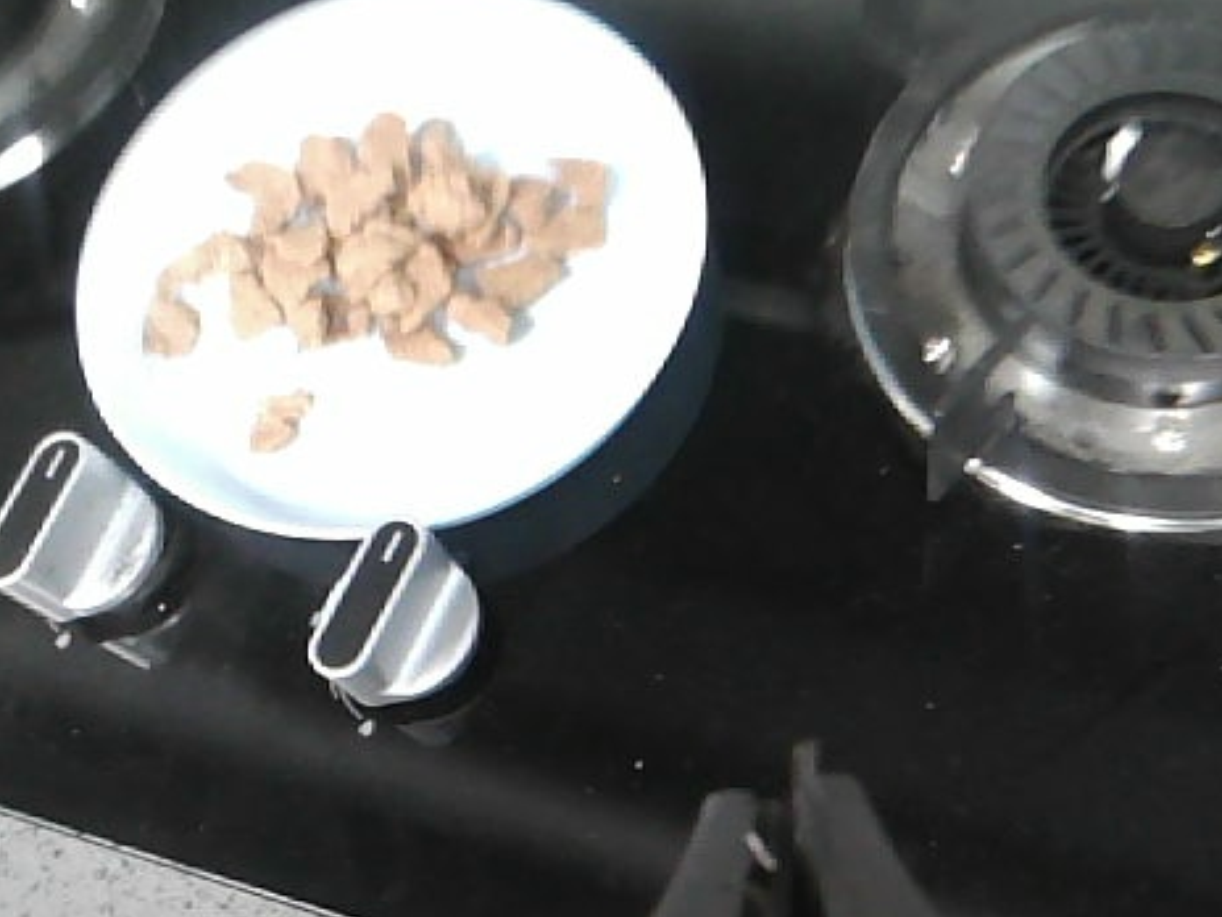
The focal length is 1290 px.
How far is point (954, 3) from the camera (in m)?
0.443
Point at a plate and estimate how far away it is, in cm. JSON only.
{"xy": [535, 77], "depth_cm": 42.0}
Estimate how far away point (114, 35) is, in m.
0.454
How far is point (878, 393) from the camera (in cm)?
37.8
